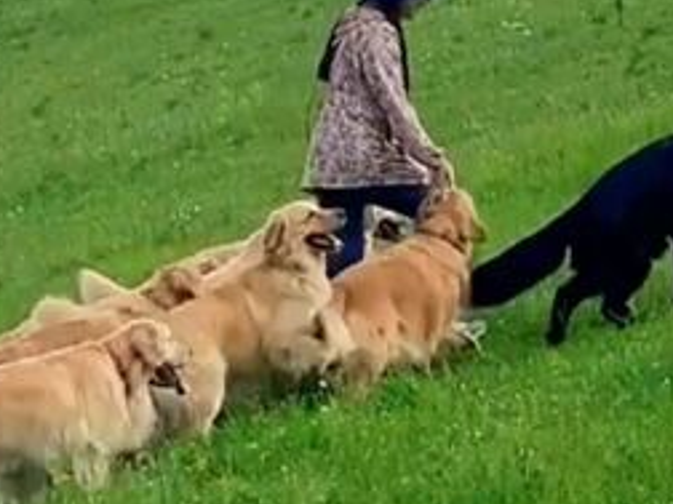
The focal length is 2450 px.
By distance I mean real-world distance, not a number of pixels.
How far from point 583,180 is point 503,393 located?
6.83 meters

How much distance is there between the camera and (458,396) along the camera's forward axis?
11.3 meters

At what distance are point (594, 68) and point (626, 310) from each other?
1184 cm

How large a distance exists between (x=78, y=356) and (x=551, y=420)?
2.66 metres

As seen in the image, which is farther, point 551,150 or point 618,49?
point 618,49

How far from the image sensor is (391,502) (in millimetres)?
9244

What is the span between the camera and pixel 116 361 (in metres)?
11.7

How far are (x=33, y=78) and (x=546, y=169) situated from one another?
18596 mm

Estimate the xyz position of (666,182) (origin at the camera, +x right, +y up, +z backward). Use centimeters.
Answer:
(174, 37, -1292)

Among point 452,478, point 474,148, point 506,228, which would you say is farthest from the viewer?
point 474,148

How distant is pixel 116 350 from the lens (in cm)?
1175

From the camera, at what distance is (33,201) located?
25509mm

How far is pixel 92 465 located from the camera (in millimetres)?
11405

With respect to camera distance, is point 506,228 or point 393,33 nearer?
point 393,33

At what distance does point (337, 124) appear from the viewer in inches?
532

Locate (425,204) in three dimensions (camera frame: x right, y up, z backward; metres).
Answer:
(0.50, 0.27, -13.69)

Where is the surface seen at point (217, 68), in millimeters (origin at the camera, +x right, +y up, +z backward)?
(-1539, 2386, -31718)

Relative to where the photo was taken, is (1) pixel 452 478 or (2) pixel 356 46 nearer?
(1) pixel 452 478

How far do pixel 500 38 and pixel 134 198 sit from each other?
247 inches

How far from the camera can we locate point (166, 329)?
39.1ft

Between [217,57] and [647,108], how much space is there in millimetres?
13185

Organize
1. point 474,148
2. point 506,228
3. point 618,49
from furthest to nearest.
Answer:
1. point 618,49
2. point 474,148
3. point 506,228

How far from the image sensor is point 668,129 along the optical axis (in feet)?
61.2
